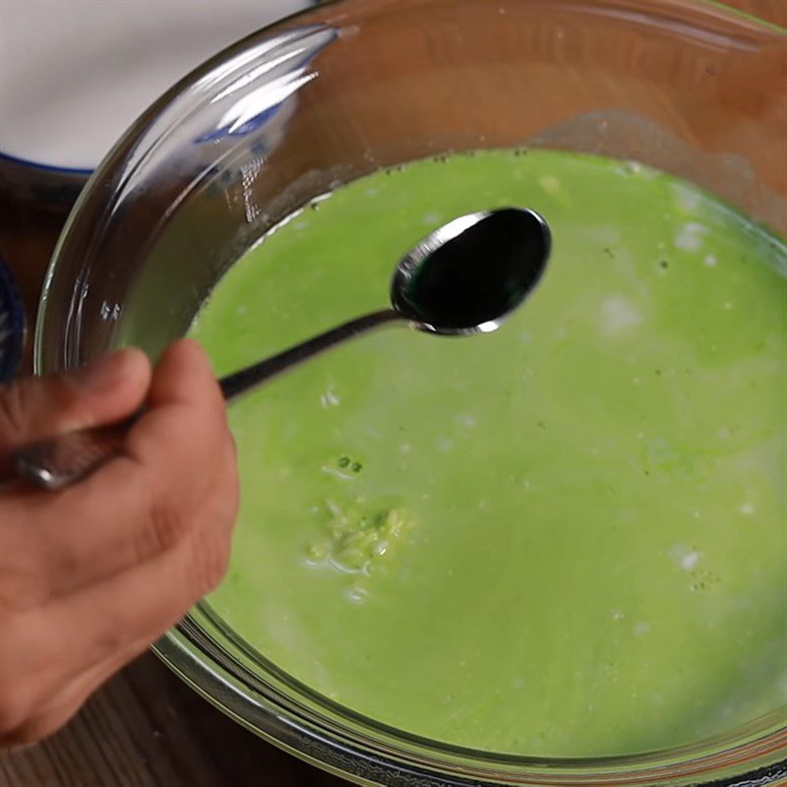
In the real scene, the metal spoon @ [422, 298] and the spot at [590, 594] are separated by 3.2 inches, point to point.
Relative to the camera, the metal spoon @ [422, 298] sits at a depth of 15.4 inches.
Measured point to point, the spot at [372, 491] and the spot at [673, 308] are 4.0 inches apart.
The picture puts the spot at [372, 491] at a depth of 15.6 inches.
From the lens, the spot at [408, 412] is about 16.2 inches away.
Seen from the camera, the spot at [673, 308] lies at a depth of 17.2 inches.
